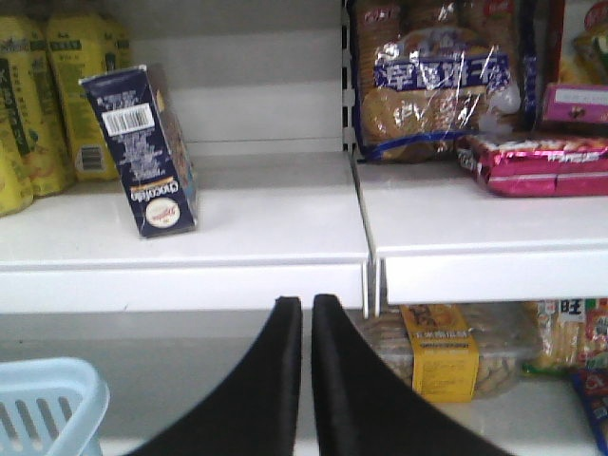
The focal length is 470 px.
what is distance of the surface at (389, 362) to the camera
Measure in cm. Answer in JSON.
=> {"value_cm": 55.7}
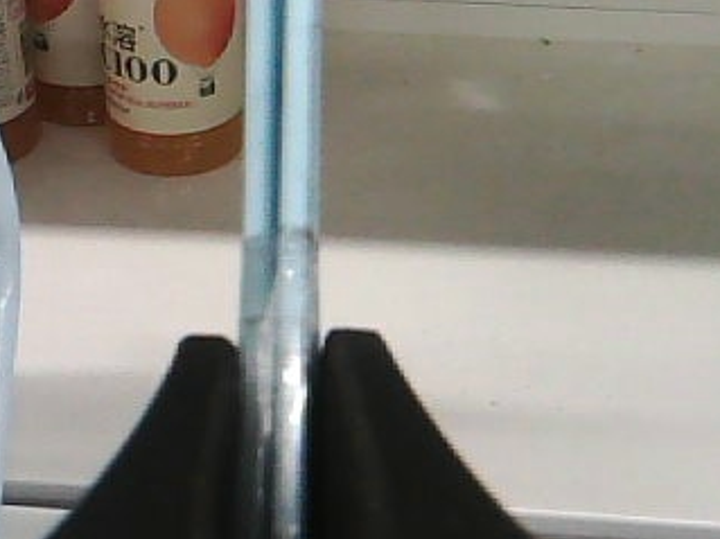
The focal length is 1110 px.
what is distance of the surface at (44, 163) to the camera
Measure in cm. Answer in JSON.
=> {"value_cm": 51.3}
